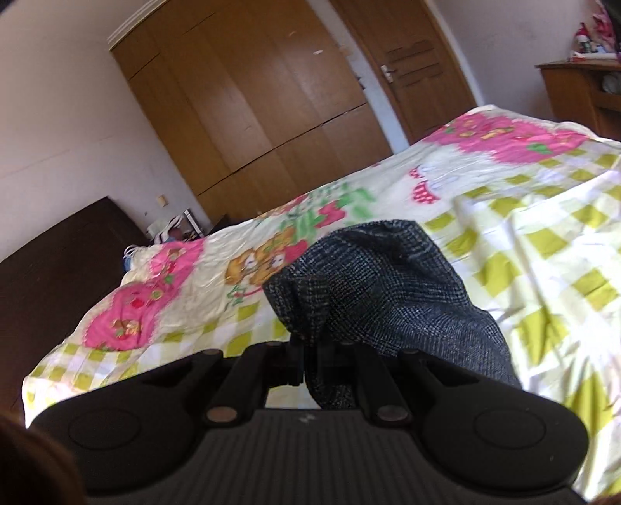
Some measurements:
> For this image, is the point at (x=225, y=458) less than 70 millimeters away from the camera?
Yes
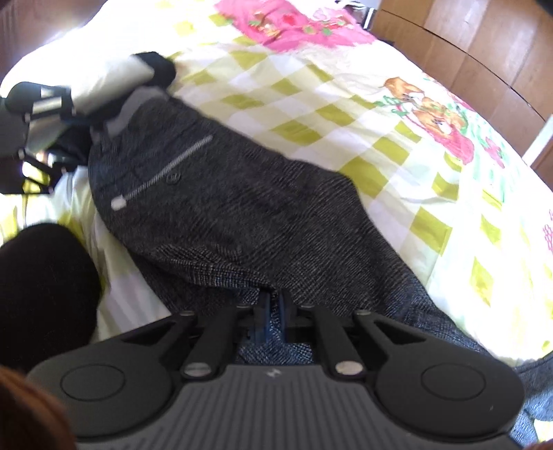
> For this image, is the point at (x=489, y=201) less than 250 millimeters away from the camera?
No
